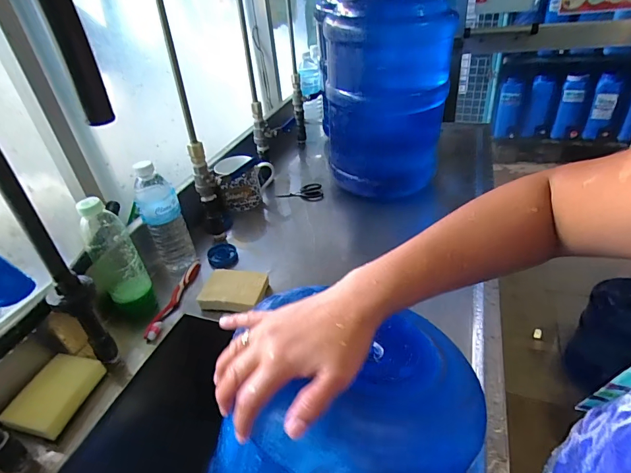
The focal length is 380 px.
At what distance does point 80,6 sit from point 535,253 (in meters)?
0.747

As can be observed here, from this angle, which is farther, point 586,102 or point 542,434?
point 586,102

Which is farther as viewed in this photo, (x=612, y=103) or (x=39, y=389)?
(x=612, y=103)

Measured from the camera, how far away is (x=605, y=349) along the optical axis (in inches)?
49.47

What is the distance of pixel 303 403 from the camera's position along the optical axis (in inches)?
10.97

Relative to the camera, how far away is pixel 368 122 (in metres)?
0.855

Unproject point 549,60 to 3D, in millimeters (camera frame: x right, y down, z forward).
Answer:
(1347, -1014, 2202)

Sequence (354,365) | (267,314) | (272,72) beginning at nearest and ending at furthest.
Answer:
(354,365) → (267,314) → (272,72)

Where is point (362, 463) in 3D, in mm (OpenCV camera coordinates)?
(35, 169, 285)

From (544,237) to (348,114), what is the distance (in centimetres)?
53.9

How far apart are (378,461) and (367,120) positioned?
709 mm

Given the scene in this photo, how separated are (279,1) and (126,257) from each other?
847 mm

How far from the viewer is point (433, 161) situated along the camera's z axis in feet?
2.838

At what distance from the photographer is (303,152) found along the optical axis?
3.753ft

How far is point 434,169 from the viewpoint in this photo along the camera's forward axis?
850 mm

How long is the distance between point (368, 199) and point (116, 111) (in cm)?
53.3

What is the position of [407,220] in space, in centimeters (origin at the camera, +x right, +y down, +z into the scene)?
(19.9, -3.5, 82.9)

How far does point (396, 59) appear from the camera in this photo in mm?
770

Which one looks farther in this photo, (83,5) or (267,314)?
(83,5)

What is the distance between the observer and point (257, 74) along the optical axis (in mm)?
1134

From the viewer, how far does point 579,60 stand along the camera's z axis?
7.065 feet

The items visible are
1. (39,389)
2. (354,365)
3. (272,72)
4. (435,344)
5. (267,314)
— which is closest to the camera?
(354,365)

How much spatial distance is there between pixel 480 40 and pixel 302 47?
0.846m
